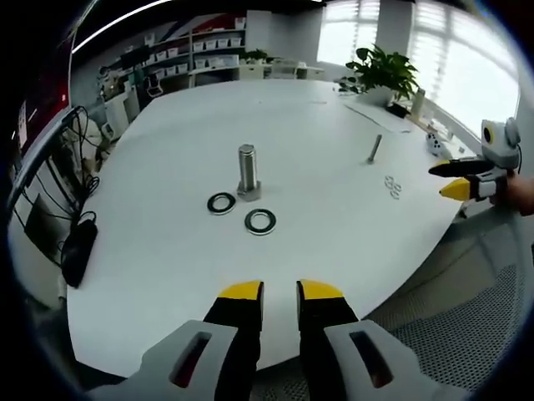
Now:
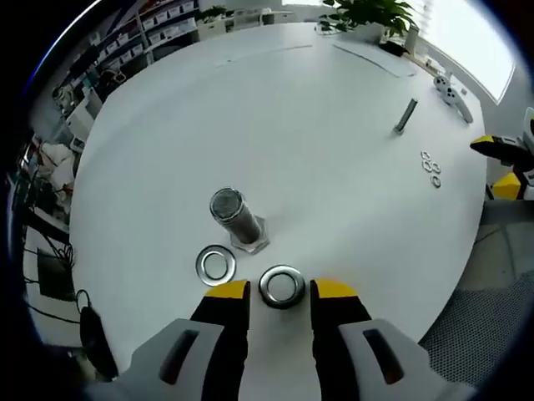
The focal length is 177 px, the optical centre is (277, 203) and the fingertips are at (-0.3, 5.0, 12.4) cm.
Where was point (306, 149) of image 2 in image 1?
[297, 161]
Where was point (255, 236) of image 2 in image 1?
[253, 187]
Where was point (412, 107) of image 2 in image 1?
[378, 141]
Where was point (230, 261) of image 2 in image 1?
[232, 203]
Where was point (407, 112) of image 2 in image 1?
[375, 145]
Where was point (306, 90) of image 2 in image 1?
[311, 131]
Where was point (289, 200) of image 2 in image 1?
[278, 181]
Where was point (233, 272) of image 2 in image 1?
[231, 209]
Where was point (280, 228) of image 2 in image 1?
[269, 192]
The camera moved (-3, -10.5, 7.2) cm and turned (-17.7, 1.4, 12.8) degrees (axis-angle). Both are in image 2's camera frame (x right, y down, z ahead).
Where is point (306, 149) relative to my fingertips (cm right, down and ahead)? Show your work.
Same point in image 1: (297, 161)
Lens distortion: small
Without the rotation = (297, 161) rotated by (17.7, -1.4, -12.8) degrees = (277, 93)
Disparity in y = 93 - 149 = -56 px
Pixels from centre = 93 - 203 = -110 px
Depth = (focal length * move down - pixels from centre * move ahead) / disparity = (177 * (-10.5) - (-110) * 7.2) / (-56) = (-1858.5 - (-792)) / (-56) = -1066.5 / (-56) = 19.0 cm
Right of the camera ≈ 3.3 cm
Down from the camera ≈ -6.1 cm
From the fingertips = (right, down, depth) - fingertips = (3.3, -6.1, 19.0) - (-0.3, 5.0, 12.4) = (3.6, -11.1, 6.6) cm
Would the fingertips close on that exact spot? no
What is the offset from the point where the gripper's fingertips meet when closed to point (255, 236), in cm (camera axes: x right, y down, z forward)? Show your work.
Same point in image 1: (253, 187)
Lens distortion: small
Without the rotation = (253, 187) rotated by (17.7, -1.4, -12.8) degrees = (237, 136)
Disparity in y = 136 - 236 = -100 px
Pixels from centre = 136 - 203 = -67 px
Depth = (focal length * move down - pixels from centre * move ahead) / disparity = (177 * (-10.5) - (-67) * 7.2) / (-100) = (-1858.5 - (-482.4)) / (-100) = -1376.1 / (-100) = 13.8 cm
Right of the camera = (x - centre x) * depth / focal length = (255 - 277) * 13.8 / 177 = -1.7 cm
Down from the camera = (y - centre y) * depth / focal length = (236 - 203) * 13.8 / 177 = 2.6 cm
From the fingertips = (right, down, depth) - fingertips = (-1.7, 2.6, 13.8) - (-0.3, 5.0, 12.4) = (-1.4, -2.4, 1.4) cm
Would the fingertips close on that exact spot? no
